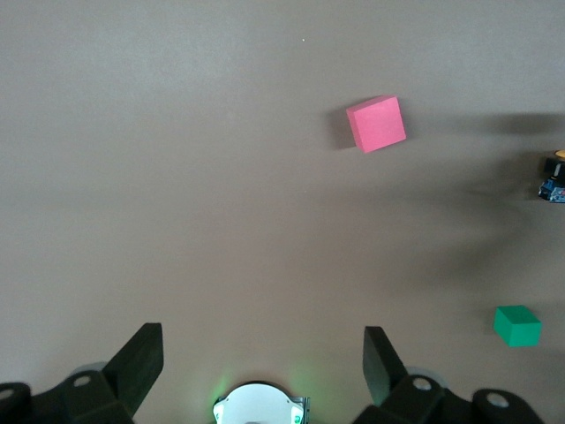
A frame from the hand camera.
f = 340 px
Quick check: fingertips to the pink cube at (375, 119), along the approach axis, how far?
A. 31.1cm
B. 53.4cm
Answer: A.
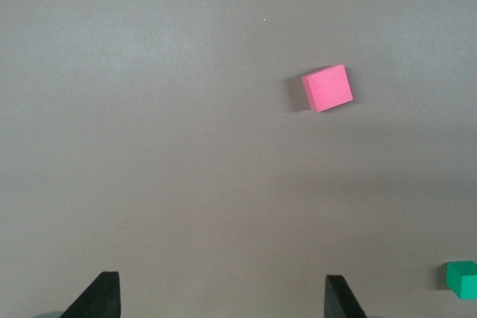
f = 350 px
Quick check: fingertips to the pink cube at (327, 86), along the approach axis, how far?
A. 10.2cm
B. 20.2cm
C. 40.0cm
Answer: C.
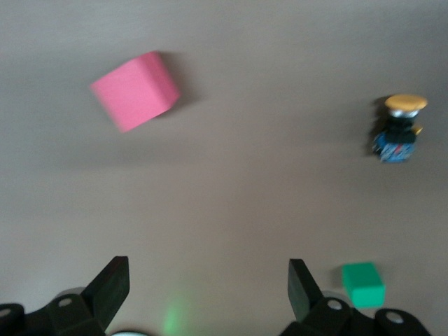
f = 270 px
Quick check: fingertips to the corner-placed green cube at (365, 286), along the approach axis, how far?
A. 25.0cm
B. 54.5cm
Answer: A.
